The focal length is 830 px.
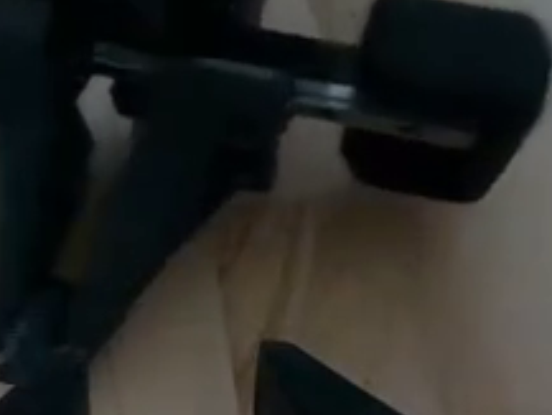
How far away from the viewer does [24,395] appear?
84 mm

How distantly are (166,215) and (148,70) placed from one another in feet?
0.11

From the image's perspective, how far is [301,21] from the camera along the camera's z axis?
29.4 centimetres

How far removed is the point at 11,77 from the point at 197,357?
3.18 inches

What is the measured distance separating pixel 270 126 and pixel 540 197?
0.09 meters

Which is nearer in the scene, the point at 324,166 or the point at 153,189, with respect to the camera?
the point at 153,189

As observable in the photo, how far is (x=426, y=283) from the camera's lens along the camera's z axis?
223 millimetres

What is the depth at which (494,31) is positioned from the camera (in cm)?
19.1

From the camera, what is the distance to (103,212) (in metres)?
0.19

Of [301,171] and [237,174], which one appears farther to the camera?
[301,171]

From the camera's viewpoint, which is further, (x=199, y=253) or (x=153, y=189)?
(x=199, y=253)

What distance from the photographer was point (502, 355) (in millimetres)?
211

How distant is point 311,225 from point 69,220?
68mm

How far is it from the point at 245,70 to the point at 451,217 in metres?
0.08

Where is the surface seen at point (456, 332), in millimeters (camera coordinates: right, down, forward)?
(42, 30, 214)

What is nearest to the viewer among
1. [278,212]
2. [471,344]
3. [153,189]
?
[153,189]

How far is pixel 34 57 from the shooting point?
19.1 centimetres

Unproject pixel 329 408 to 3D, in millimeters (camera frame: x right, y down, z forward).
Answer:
(5, 20, 86)

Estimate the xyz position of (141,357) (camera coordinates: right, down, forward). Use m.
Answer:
(-0.032, 0.036, 0.198)

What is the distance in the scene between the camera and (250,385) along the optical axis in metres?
0.20

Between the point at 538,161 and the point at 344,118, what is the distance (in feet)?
0.25

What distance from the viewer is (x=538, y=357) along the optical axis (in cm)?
21.1

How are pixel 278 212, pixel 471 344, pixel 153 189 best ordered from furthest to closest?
pixel 278 212 → pixel 471 344 → pixel 153 189
